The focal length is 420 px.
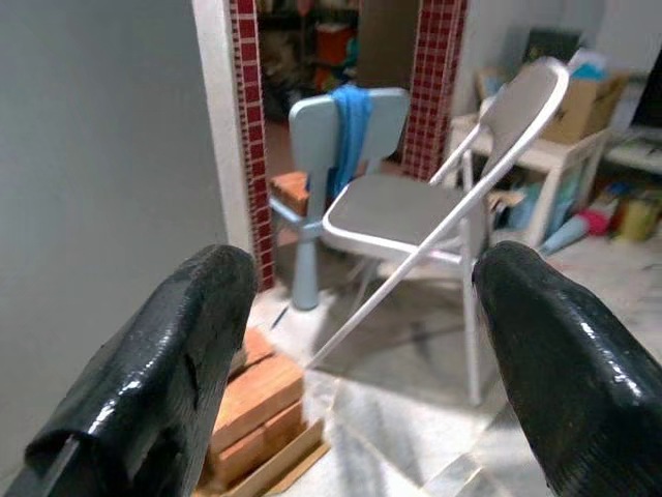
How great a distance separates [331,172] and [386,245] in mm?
320

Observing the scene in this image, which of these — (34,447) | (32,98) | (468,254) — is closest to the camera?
(34,447)

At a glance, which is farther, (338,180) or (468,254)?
(338,180)

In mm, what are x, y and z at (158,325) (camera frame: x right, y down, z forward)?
(-26, 13, 64)

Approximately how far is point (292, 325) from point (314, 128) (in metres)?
0.546

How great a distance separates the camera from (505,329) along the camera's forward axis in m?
0.085

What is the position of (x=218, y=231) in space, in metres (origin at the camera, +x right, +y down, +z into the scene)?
(-0.173, -0.019, 0.651)

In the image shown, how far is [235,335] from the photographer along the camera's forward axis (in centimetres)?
9.1

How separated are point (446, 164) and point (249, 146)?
0.516 metres

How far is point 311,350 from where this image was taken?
1103mm

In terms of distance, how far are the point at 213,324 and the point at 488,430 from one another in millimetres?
1001

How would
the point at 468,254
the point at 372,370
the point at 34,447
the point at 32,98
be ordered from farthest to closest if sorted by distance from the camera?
the point at 372,370 → the point at 468,254 → the point at 32,98 → the point at 34,447

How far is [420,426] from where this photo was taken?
920 millimetres

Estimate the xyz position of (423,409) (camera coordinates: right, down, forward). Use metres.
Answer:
(0.217, 0.381, 0.956)

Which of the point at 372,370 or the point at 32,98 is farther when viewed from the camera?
the point at 372,370

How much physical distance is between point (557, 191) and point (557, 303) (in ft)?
5.300

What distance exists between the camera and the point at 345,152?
3.385ft

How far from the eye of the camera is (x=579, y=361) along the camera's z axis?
0.062 metres

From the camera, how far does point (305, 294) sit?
4.009ft

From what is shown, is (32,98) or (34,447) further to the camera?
(32,98)

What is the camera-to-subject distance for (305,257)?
1.183 metres

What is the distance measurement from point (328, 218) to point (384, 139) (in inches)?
13.50

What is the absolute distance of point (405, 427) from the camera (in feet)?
3.017
